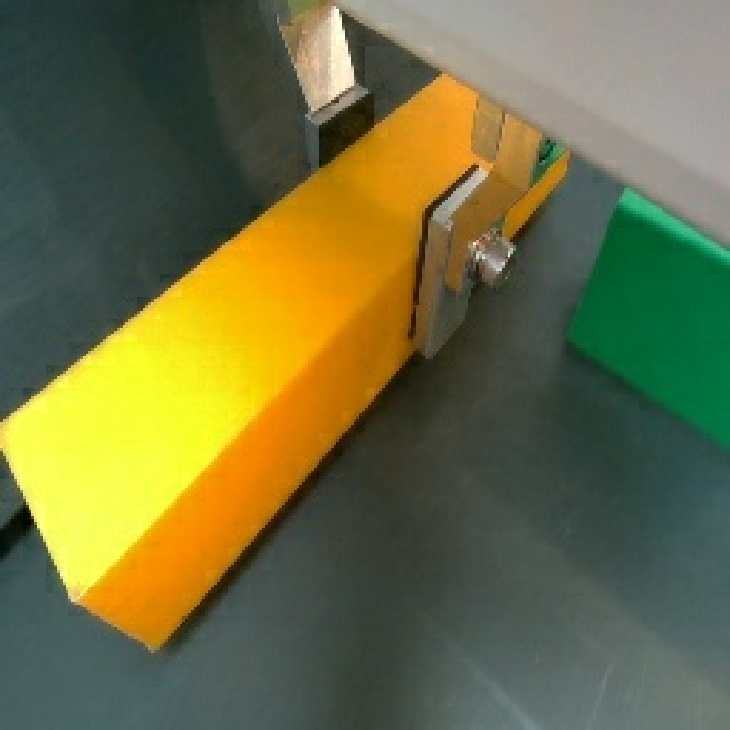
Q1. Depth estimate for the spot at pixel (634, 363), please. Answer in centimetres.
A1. 15 cm

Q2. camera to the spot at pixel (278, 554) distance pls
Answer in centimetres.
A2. 13 cm

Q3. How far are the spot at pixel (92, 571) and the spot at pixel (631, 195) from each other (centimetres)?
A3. 15 cm

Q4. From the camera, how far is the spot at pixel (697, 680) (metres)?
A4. 0.11 m

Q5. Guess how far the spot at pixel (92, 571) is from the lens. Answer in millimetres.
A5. 78 mm

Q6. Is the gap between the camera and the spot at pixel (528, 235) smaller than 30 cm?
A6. Yes

